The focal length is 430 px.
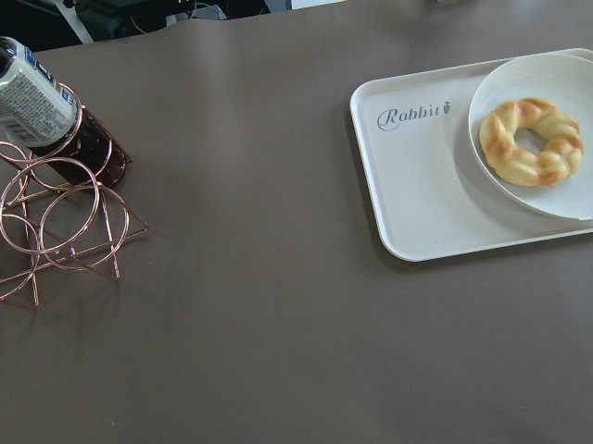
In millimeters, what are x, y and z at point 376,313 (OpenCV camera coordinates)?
(79, 88, 425)

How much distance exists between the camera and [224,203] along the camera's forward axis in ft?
1.56

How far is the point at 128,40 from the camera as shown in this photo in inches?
22.15

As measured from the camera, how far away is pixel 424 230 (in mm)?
449

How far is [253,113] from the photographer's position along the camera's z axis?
51.3cm

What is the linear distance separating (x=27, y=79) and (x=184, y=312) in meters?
0.25

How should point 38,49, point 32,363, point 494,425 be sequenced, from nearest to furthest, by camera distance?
point 494,425 → point 32,363 → point 38,49

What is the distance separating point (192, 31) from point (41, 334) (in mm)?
404

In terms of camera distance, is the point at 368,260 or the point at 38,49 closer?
the point at 368,260

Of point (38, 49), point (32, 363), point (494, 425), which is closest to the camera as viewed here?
point (494, 425)

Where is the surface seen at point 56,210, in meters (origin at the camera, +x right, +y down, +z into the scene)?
(-0.270, -0.016, 0.484)

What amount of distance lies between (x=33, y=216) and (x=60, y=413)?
0.705ft

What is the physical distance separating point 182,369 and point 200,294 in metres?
0.07

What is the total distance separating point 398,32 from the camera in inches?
21.30

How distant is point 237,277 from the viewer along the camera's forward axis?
446 mm

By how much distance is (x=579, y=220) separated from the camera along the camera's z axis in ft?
1.45

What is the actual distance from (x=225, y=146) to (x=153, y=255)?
5.83 inches

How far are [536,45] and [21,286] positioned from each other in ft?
2.13

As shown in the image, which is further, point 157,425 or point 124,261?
point 124,261

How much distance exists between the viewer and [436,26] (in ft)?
1.78

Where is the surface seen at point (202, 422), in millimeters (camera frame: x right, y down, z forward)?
(-88, 184, 400)

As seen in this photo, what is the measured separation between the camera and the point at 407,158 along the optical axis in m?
0.48

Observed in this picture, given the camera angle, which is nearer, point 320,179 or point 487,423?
point 487,423
